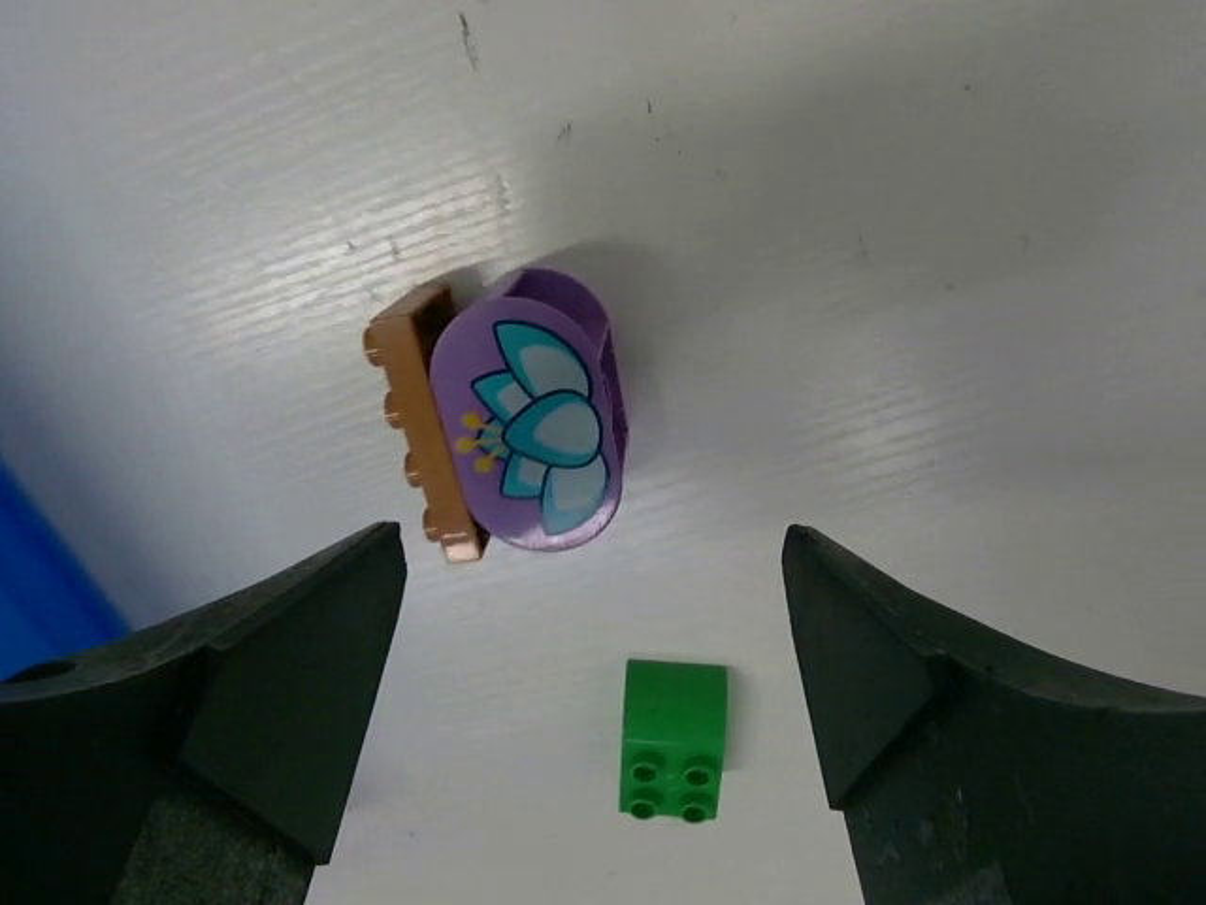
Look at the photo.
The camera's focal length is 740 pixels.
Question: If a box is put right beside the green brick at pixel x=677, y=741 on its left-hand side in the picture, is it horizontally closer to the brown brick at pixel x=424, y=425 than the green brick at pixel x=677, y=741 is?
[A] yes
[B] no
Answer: A

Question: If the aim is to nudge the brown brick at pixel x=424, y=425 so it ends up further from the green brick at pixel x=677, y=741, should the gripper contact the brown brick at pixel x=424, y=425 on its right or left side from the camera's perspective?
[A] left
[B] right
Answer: B

